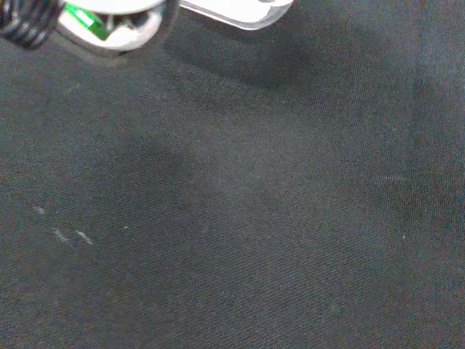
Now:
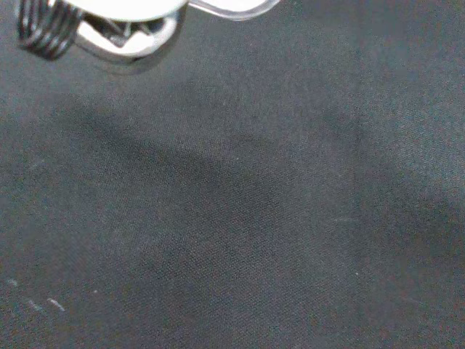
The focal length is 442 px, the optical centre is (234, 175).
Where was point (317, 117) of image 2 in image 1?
[374, 65]
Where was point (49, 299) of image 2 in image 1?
[76, 231]
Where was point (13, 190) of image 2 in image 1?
[44, 113]
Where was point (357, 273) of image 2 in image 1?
[404, 237]
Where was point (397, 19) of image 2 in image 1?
out of view
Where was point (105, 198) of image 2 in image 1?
[140, 131]
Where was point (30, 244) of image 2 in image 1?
[60, 172]
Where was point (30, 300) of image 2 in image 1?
[56, 230]
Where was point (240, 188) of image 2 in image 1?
[284, 135]
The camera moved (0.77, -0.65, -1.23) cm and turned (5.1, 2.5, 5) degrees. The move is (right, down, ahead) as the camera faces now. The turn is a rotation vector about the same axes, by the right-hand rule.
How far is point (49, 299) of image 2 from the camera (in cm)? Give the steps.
Match in image 1: (76, 231)
Lens distortion: small
With the camera's turn undone = (76, 231) rotated by (-5.1, -2.5, -5) degrees = (58, 288)
Shift in y = 288 - 299 = -11 px
Pixels from centre = 288 - 175 = 113 px
Depth = (focal length * move down - pixels from centre * move ahead) / shift = (442 * (-0.65) - 113 * (-1.23)) / (-11) = (-287.3 - (-138.99)) / (-11) = -148.31 / (-11) = 13.5 cm
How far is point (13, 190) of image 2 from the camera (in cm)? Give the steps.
Match in image 1: (44, 113)
Lens distortion: small
With the camera's turn undone = (44, 113) rotated by (-5.1, -2.5, -5) degrees = (19, 170)
Shift in y = 170 - 190 = -20 px
Pixels from centre = 170 - 175 = -5 px
Depth = (focal length * move down - pixels from centre * move ahead) / shift = (442 * (-0.65) - (-5) * (-1.23)) / (-20) = (-287.3 - 6.15) / (-20) = -293.45 / (-20) = 14.7 cm
